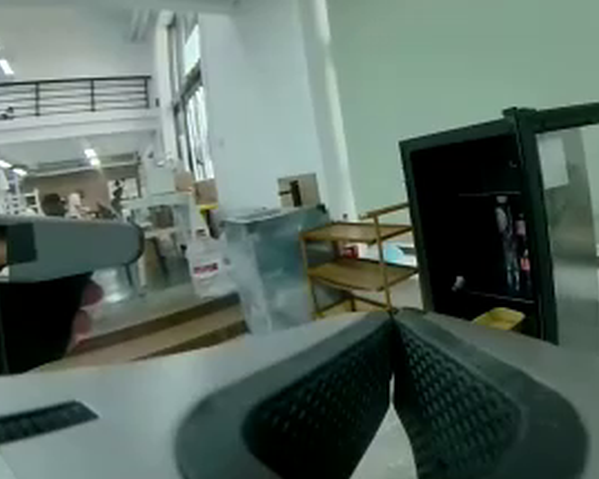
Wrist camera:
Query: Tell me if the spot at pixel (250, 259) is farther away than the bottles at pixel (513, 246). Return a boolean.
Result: True
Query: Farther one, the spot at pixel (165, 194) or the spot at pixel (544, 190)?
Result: Looks like the spot at pixel (165, 194).
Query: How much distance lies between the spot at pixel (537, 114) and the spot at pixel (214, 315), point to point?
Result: Estimated: 259 centimetres.
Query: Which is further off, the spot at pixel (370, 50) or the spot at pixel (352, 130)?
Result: The spot at pixel (352, 130), it's more distant.
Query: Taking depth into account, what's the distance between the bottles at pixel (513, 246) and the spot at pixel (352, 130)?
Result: Approximately 148 centimetres.
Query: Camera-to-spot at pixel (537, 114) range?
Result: Close to 48 centimetres.
